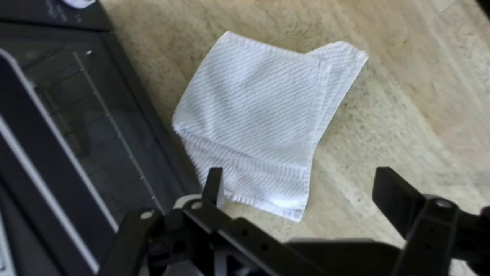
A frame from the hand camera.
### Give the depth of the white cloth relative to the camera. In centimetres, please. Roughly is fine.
33 cm.

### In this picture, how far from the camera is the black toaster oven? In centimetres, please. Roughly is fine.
16 cm.

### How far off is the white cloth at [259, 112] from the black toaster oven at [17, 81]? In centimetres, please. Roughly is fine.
22 cm.

